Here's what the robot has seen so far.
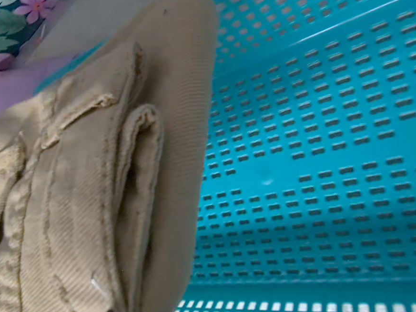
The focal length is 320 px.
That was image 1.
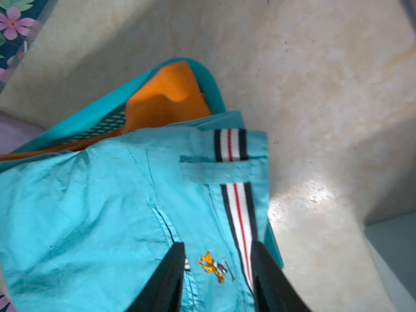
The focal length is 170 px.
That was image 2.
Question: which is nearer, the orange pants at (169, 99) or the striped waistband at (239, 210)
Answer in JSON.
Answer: {"result": "striped waistband"}

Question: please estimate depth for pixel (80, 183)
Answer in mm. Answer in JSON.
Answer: {"result_mm": 164}

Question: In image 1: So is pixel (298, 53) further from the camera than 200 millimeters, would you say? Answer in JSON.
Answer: {"result": true}

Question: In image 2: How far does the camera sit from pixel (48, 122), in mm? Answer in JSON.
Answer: {"result_mm": 329}

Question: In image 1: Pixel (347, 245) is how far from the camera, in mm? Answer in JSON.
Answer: {"result_mm": 288}

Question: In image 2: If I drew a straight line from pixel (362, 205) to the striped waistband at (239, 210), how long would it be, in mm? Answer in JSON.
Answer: {"result_mm": 218}

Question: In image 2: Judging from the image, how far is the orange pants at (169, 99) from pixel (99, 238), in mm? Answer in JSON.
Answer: {"result_mm": 153}

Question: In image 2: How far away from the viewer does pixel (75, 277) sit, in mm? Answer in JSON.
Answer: {"result_mm": 199}

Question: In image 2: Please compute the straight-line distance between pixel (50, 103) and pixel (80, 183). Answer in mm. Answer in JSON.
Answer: {"result_mm": 255}

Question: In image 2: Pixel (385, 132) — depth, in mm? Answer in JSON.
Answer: {"result_mm": 204}

